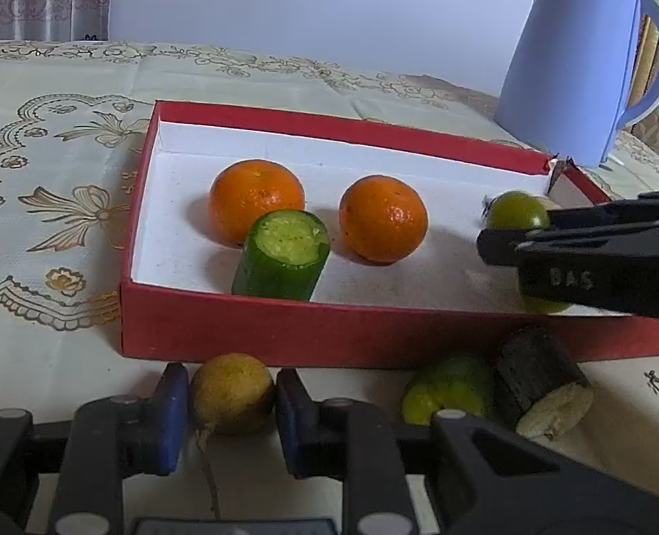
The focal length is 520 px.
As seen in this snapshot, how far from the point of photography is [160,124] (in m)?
0.302

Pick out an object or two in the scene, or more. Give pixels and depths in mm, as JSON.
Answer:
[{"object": "yellowish fruit", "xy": [232, 392], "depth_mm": 143}]

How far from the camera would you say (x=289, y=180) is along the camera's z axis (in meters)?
0.243

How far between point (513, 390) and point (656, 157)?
2.699 feet

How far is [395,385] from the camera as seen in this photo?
7.64 inches

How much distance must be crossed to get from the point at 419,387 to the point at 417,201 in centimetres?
11.1

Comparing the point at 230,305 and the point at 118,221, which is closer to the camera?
the point at 230,305

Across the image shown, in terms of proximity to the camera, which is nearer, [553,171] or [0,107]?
[0,107]

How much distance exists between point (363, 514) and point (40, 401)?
0.127m

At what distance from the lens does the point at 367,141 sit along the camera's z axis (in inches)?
13.74

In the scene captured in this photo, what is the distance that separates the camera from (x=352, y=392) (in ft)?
0.610

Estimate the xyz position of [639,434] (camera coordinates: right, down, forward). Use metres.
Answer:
(0.151, 0.078, 0.204)

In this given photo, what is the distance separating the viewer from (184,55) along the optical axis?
53.6cm

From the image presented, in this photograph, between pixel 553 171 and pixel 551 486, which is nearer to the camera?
pixel 551 486

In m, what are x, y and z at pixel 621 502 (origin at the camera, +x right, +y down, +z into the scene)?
(0.046, 0.035, 0.063)

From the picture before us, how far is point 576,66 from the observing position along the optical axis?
19.91 inches

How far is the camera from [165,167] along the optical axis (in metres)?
0.296

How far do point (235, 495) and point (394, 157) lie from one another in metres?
0.271
